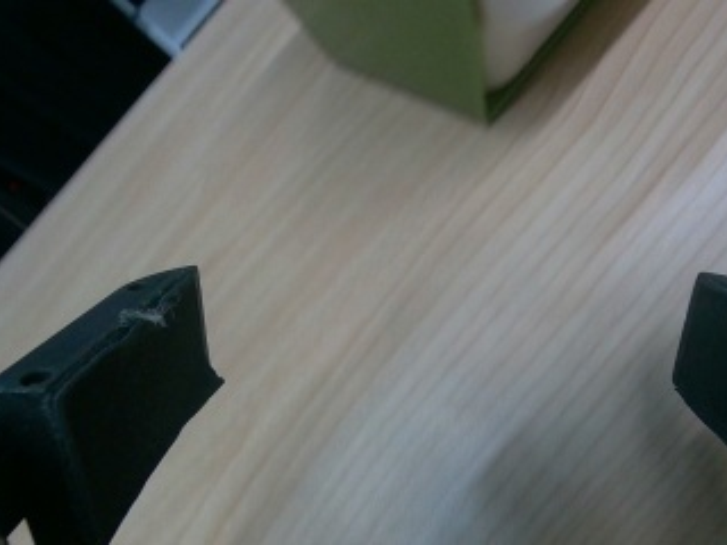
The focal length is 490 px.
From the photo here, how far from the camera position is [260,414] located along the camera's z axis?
175mm

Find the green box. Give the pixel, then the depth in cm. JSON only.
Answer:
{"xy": [414, 51], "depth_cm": 15.8}

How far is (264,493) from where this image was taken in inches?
6.27

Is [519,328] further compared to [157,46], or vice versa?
[157,46]

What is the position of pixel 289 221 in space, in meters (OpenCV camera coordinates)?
(-0.032, -0.022, 0.215)

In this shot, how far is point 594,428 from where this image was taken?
110 mm

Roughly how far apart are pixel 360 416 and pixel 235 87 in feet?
0.79

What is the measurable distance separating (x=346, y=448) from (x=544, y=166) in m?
0.10

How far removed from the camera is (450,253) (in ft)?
0.51

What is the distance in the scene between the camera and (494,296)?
0.14 metres

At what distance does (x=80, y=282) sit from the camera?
0.32 metres

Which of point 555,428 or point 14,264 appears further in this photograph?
point 14,264

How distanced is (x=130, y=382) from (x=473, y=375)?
0.09m

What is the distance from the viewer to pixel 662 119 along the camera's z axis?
0.13m

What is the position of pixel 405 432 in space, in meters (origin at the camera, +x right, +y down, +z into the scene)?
(0.012, 0.045, 0.138)

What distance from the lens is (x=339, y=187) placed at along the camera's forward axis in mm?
206

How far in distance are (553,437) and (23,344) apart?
33.5cm
